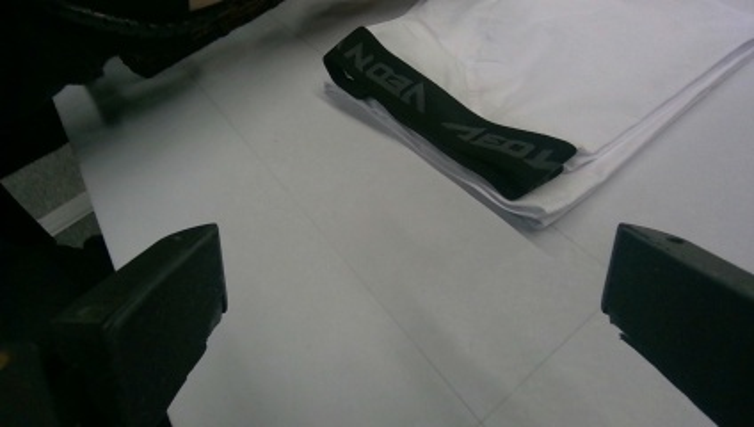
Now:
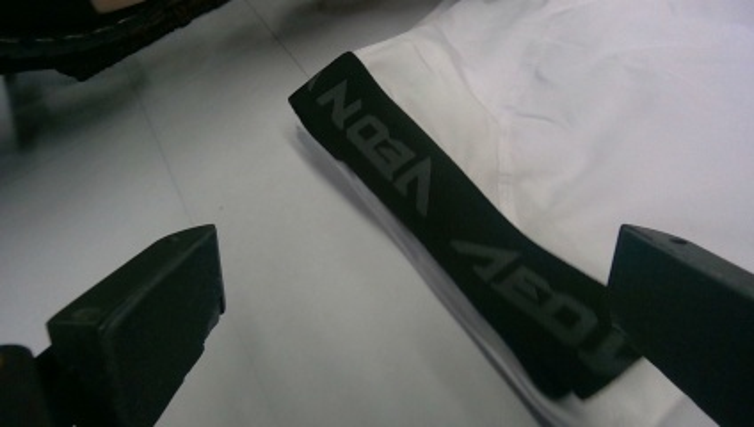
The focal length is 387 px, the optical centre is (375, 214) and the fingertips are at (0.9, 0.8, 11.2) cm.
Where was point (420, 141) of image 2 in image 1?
[415, 75]
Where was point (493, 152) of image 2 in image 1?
[463, 80]
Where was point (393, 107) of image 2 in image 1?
[395, 57]
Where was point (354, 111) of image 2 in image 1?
[369, 60]
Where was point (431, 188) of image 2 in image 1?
[425, 97]
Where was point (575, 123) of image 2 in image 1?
[514, 62]
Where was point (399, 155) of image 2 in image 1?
[402, 83]
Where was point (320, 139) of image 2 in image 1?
[348, 80]
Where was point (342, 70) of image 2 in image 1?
[358, 37]
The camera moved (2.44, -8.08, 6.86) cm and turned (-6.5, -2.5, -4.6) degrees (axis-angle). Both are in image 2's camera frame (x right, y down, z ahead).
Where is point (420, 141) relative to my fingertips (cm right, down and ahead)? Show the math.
Same point in image 1: (415, 75)
Lens distortion: small
With the camera's turn undone = (415, 75) rotated by (6.5, 2.5, 4.6) degrees = (448, 27)
Shift in y = 27 - 141 = -114 px
Pixels from centre = 27 - 214 = -187 px
Depth = (focal length * move down - pixels from centre * move ahead) / shift = (387 * (-8.08) - (-187) * 6.86) / (-114) = (-3126.96 - (-1282.82)) / (-114) = -1844.14 / (-114) = 16.2 cm
Right of the camera = (x - centre x) * depth / focal length = (420 - 375) * 16.2 / 387 = 1.9 cm
Down from the camera = (y - centre y) * depth / focal length = (141 - 214) * 16.2 / 387 = -3.1 cm
Offset = (right, down, depth) - fingertips = (1.9, -3.1, 16.2) - (0.9, 0.8, 11.2) = (1.0, -3.9, 5.0) cm
Between the fingers? no
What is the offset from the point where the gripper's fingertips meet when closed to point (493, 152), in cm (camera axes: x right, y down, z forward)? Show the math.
Same point in image 1: (463, 80)
Lens distortion: small
With the camera's turn undone = (463, 80) rotated by (6.5, 2.5, 4.6) degrees = (499, 35)
Shift in y = 35 - 152 = -117 px
Pixels from centre = 35 - 214 = -179 px
Depth = (focal length * move down - pixels from centre * move ahead) / shift = (387 * (-8.08) - (-179) * 6.86) / (-117) = (-3126.96 - (-1227.94)) / (-117) = -1899.02 / (-117) = 16.2 cm
Right of the camera = (x - centre x) * depth / focal length = (493 - 375) * 16.2 / 387 = 4.9 cm
Down from the camera = (y - centre y) * depth / focal length = (152 - 214) * 16.2 / 387 = -2.6 cm
Offset = (right, down, depth) - fingertips = (4.9, -2.6, 16.2) - (0.9, 0.8, 11.2) = (4.0, -3.4, 5.0) cm
Between the fingers? no
